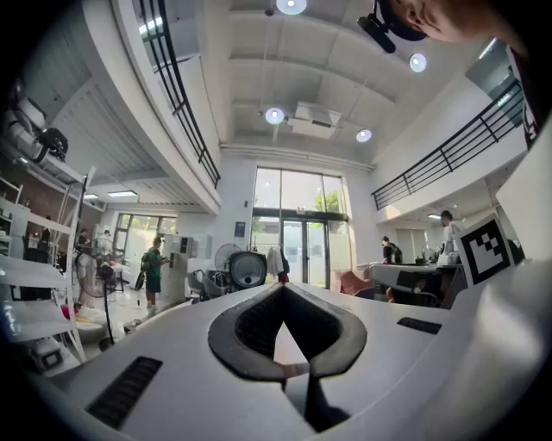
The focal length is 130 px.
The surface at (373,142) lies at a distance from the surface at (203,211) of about 7.12m.
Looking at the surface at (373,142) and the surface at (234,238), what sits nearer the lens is the surface at (234,238).
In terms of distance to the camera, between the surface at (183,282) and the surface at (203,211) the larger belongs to the surface at (203,211).
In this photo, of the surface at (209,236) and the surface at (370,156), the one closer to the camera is the surface at (209,236).
